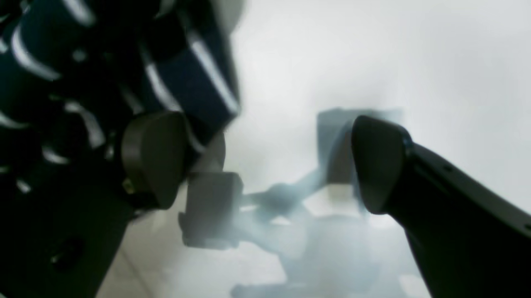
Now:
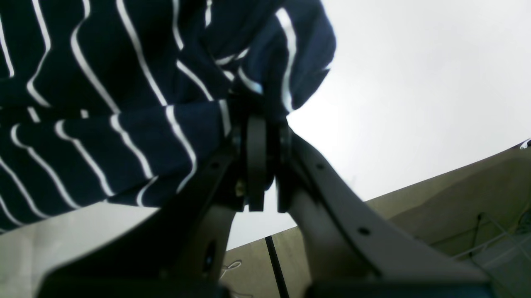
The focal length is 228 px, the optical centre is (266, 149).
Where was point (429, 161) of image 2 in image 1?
out of view
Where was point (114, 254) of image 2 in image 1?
on the gripper
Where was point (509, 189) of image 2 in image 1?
out of view
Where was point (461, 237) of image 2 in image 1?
out of view
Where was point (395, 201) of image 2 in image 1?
out of view
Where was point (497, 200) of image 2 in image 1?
out of view
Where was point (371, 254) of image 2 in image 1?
on the gripper
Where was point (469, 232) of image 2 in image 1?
out of view
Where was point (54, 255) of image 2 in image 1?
out of view
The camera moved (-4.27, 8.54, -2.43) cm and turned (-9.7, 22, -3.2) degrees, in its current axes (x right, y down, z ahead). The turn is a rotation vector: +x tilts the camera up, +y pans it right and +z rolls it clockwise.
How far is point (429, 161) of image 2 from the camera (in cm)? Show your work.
Same point in image 1: out of view, so can't triangulate
Estimated depth ≈ 23.9 cm
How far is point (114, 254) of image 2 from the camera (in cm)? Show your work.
Same point in image 1: it moves with the camera, so can't triangulate
Estimated depth ≈ 4.8 cm
